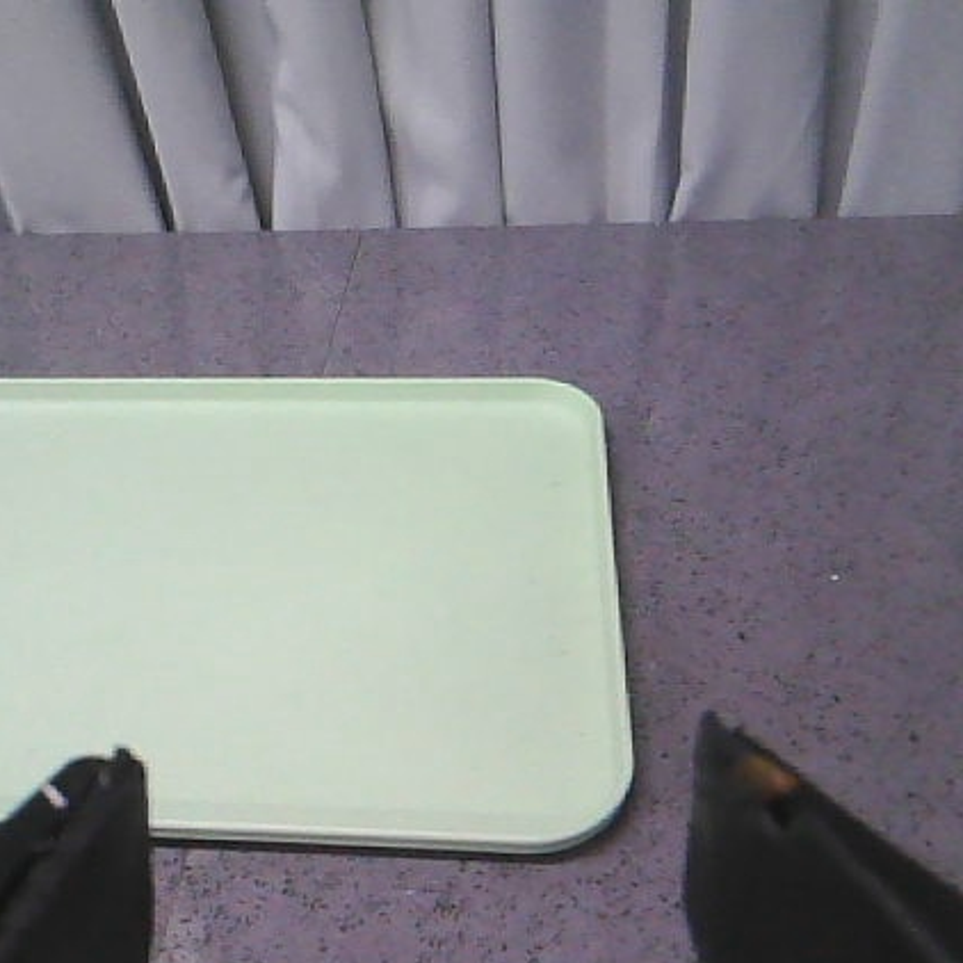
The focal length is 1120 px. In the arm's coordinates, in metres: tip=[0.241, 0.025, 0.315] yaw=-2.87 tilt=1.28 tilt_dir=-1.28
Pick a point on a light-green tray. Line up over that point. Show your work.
Light-green tray: pixel (195, 594)
Where the gripper would land: below the image
Gap right in the image ≈ -0.101 m
Gap up in the image ≈ 0.265 m
Image right, in the arm's axes = (cos(yaw), sin(yaw)) = (cos(-2.87), sin(-2.87)) = (-0.963, -0.268)
Image up, in the arm's axes = (-sin(yaw), cos(yaw)) = (0.268, -0.963)
Move = gap right · image right + gap up · image up = -0.101 · (-0.963, -0.268) + 0.265 · (0.268, -0.963) = (0.168, -0.228) m
Goal = tip + move = (0.241, 0.025) + (0.168, -0.228) = (0.409, -0.203) m
Distance to move = √(0.168² + (-0.228)²) = 0.283 m
Lined up to begin with (within 0.02 m)? 0.283 ≥ 0.02, so no
